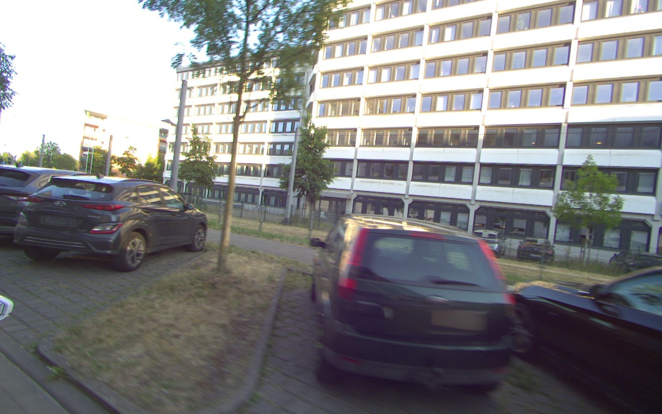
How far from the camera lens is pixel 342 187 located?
119ft

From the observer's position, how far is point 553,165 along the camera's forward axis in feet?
87.8

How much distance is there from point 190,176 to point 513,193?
29046 mm

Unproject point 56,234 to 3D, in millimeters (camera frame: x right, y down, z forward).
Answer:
(-4285, 270, 5274)

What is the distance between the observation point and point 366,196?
115 feet

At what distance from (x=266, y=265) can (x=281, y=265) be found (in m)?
0.34

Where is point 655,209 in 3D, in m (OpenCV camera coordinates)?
(22.40, -0.41, 23.57)

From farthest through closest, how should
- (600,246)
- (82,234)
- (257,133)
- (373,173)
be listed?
(257,133)
(373,173)
(600,246)
(82,234)

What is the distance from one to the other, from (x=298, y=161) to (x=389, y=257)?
25.3 metres

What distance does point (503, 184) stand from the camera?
107 ft

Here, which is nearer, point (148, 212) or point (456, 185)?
point (148, 212)

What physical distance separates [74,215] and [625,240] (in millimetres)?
31772

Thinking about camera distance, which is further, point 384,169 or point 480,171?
point 384,169

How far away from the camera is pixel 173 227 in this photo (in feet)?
23.7

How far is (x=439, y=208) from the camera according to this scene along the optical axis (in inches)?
1236

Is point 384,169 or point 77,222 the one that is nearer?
point 77,222

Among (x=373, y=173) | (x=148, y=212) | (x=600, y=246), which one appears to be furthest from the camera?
(x=373, y=173)

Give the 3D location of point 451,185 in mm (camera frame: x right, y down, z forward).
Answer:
(10782, -2682, 30748)

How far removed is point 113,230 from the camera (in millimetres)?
5463

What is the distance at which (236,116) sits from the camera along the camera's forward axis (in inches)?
217

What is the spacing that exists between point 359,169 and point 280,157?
16.6 m

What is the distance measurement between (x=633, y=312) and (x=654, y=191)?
1151 inches

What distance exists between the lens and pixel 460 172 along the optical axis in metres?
30.6
